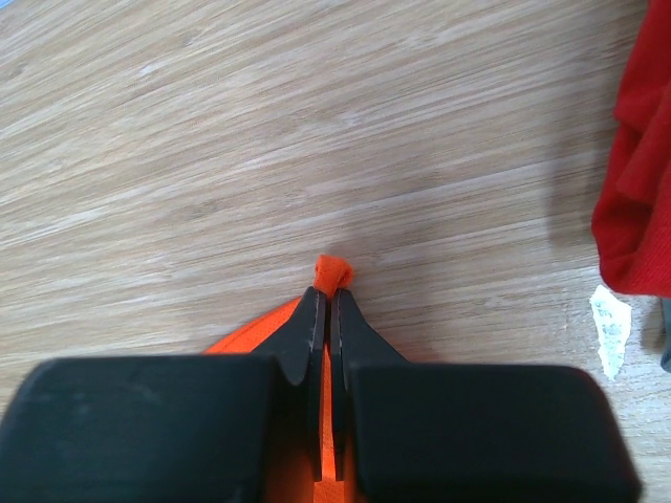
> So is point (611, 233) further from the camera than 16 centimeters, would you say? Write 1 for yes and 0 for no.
0
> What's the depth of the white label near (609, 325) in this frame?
approx. 12.5 centimeters
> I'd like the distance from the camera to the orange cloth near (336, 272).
approx. 14.5 centimeters
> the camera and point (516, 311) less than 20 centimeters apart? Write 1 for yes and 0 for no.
1
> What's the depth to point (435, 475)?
approx. 3.0 centimeters
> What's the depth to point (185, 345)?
approx. 18.0 centimeters
